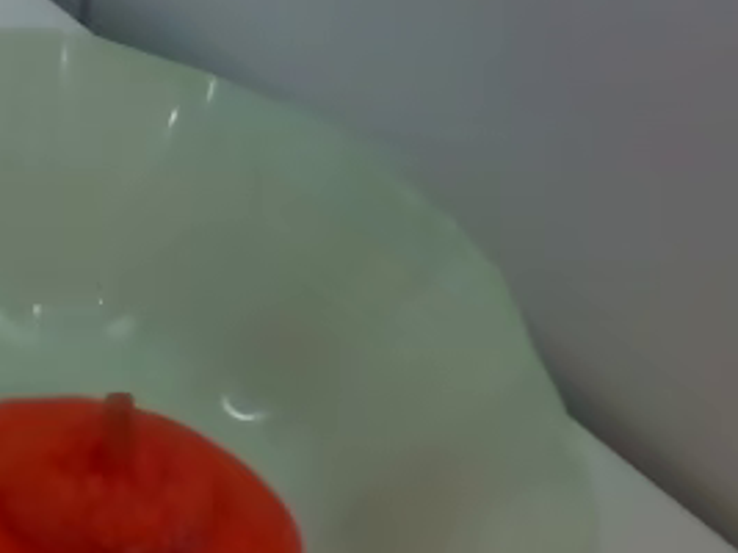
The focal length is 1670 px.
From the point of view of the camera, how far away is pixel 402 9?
1.329ft

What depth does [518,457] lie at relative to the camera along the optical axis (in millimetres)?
343

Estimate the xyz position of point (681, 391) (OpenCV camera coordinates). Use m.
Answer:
(0.074, 0.027, 0.401)

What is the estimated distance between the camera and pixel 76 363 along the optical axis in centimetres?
37.9

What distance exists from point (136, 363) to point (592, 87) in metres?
0.121

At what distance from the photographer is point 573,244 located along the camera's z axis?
40.3 centimetres

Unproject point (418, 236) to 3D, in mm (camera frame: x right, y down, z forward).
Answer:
(11, -9, 372)

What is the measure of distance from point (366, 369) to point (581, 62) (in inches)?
3.31

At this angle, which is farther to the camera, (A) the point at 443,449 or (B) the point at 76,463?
(A) the point at 443,449

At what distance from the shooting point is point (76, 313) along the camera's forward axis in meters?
0.384

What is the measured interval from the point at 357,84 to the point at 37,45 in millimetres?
88

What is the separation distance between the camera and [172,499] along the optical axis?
28.4 centimetres

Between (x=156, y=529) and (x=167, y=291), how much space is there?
0.364 ft

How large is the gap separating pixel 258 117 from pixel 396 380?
0.227 ft

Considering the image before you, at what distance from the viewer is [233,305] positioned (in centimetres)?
38.2

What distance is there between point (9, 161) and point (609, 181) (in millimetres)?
137

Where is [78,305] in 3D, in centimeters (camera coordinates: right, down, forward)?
(-6.7, 0.7, 38.5)

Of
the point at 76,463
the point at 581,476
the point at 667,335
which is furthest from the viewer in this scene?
the point at 667,335

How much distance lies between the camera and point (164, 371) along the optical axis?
1.261 ft

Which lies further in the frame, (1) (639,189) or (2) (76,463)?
(1) (639,189)

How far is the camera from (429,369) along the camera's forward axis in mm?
361

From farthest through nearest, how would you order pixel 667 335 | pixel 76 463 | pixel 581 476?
pixel 667 335
pixel 581 476
pixel 76 463
